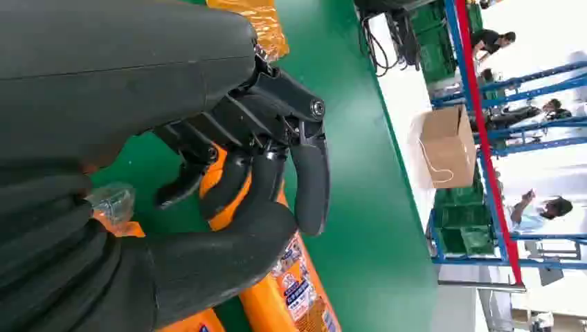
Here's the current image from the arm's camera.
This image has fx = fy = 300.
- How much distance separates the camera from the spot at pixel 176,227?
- About 26.1 centimetres.
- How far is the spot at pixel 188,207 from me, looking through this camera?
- Approximately 27.1 centimetres.
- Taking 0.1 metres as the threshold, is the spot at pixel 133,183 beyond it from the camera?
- yes
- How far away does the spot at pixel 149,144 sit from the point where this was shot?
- Roughly 25.3 centimetres.
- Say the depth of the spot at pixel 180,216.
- Its depth is about 26.3 centimetres.
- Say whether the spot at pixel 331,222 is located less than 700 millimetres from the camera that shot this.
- yes
